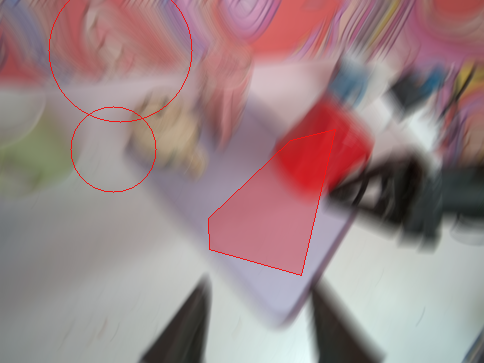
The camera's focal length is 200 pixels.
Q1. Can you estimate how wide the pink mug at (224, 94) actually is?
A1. 7.9 cm

